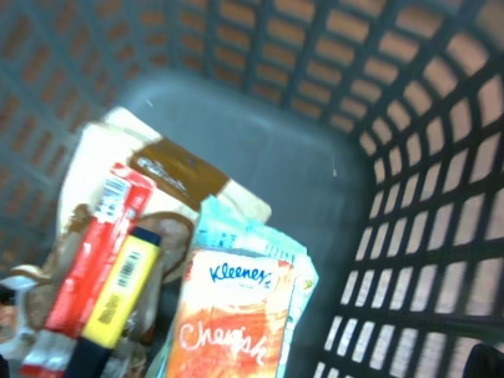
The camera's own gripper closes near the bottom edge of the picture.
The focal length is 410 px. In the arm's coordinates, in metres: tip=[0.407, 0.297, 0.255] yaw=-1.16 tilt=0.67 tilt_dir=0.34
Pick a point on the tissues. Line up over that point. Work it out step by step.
Tissues: at (230, 331)
Going straight down, the gripper lands at: (211, 340)
Gap right in the image ≈ 0.009 m
Gap up in the image ≈ 0.005 m
Image right, in the arm's axes = (cos(yaw), sin(yaw)) = (cos(-1.16), sin(-1.16)) = (0.399, -0.917)
Image up, in the arm's axes = (-sin(yaw), cos(yaw)) = (0.917, 0.399)
Move = gap right × image right + gap up × image up = 0.009 × (0.399, -0.917) + 0.005 × (0.917, 0.399) = (0.008, -0.006) m
Goal = tip + move = (0.407, 0.297) + (0.008, -0.006) = (0.415, 0.291) m
Distance to move = √(0.008² + (-0.006)²) = 0.010 m
Already lined up (within 0.02 m)? 0.010 < 0.02, so yes
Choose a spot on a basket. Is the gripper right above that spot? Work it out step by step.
Basket: at (448, 149)
Going straight down, the gripper lands at: (211, 340)
Gap right in the image ≈ 0.142 m
Gap up in the image ≈ 0.111 m
Image right, in the arm's axes = (cos(yaw), sin(yaw)) = (cos(-1.16), sin(-1.16)) = (0.399, -0.917)
Image up, in the arm's axes = (-sin(yaw), cos(yaw)) = (0.917, 0.399)
Move = gap right × image right + gap up × image up = 0.142 × (0.399, -0.917) + 0.111 × (0.917, 0.399) = (0.158, -0.086) m
Goal = tip + move = (0.407, 0.297) + (0.158, -0.086) = (0.565, 0.211) m
Distance to move = √(0.158² + (-0.086)²) = 0.180 m
Lined up (within 0.02 m)? 0.180 ≥ 0.02, so no
